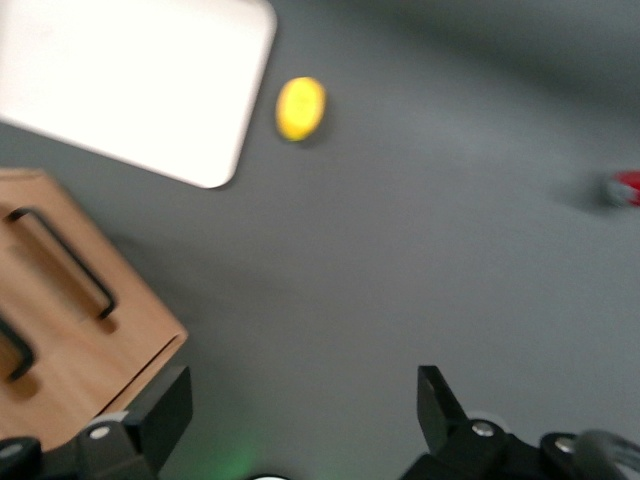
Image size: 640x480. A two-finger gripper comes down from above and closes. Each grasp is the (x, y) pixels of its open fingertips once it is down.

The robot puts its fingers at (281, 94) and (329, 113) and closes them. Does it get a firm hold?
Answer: Yes

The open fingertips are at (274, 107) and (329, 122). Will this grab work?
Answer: Yes

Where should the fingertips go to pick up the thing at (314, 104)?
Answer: [[278, 104], [326, 120]]

